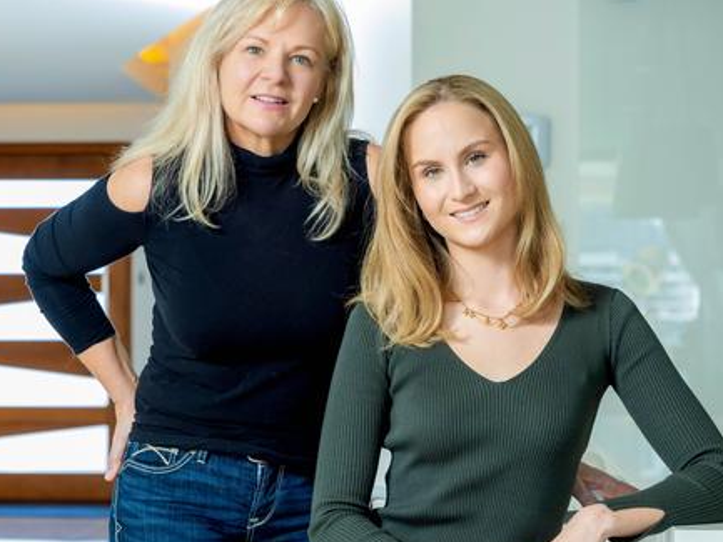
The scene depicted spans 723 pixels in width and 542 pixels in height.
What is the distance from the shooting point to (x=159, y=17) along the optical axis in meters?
6.80

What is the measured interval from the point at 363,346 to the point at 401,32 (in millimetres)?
2743

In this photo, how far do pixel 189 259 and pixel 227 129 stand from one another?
0.17 meters

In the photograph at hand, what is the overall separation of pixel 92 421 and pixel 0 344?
80 cm

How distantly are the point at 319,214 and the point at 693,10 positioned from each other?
273cm

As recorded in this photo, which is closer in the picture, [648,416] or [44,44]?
[648,416]

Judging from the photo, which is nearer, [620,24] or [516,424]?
[516,424]

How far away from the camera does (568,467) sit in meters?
1.72

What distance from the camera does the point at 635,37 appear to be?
444cm

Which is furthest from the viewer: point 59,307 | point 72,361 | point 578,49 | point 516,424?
point 72,361

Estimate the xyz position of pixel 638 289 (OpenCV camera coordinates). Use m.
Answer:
(0.73, 0.05, 4.42)

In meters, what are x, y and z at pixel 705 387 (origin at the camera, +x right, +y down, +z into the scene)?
(0.90, 0.31, 4.41)

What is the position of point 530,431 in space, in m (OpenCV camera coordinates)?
(0.17, 0.16, 1.69)

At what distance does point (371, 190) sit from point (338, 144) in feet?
0.23

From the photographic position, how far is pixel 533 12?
4318mm

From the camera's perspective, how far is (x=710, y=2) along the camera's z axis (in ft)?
14.5

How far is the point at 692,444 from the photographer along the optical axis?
5.68 ft

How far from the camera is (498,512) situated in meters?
1.70

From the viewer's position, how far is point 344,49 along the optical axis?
2.00 m

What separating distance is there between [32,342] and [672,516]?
9.50 metres

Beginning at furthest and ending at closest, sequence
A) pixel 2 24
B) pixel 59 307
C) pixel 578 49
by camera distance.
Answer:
pixel 2 24 > pixel 578 49 > pixel 59 307

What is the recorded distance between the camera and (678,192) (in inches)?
175
